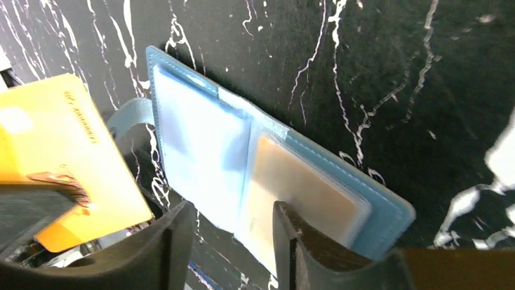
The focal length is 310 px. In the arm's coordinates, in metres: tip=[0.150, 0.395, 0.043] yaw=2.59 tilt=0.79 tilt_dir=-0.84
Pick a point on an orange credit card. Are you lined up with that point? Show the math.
Orange credit card: pixel (40, 155)
Spot straight below the gripper: (258, 188)
Error right in the image: about -0.049 m
Error up in the image: about 0.036 m
Image right, in the arm's axes = (cos(yaw), sin(yaw)) = (cos(2.59), sin(2.59)) = (-0.852, 0.524)
Image up, in the arm's axes = (-sin(yaw), cos(yaw)) = (-0.524, -0.852)
Move = error right * image right + error up * image up = -0.049 * (-0.852, 0.524) + 0.036 * (-0.524, -0.852) = (0.023, -0.056) m
Target = tip + move = (0.150, 0.395) + (0.023, -0.056) = (0.173, 0.339) m
Distance to move = sqrt(0.023^2 + (-0.056)^2) = 0.061 m
Lined up (within 0.02 m)? 0.061 >= 0.02, so no
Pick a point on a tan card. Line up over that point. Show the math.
Tan card: pixel (293, 186)
Spot straight below the gripper: (258, 188)
Error right in the image: about 0.022 m
Error up in the image: about 0.014 m
Image right, in the arm's axes = (cos(yaw), sin(yaw)) = (cos(2.59), sin(2.59)) = (-0.852, 0.524)
Image up, in the arm's axes = (-sin(yaw), cos(yaw)) = (-0.524, -0.852)
Move = error right * image right + error up * image up = 0.022 * (-0.852, 0.524) + 0.014 * (-0.524, -0.852) = (-0.026, 0.000) m
Target = tip + move = (0.150, 0.395) + (-0.026, 0.000) = (0.124, 0.395) m
Distance to move = sqrt((-0.026)^2 + 0.000^2) = 0.026 m
Lined up to begin with (within 0.02 m)? 0.026 >= 0.02, so no
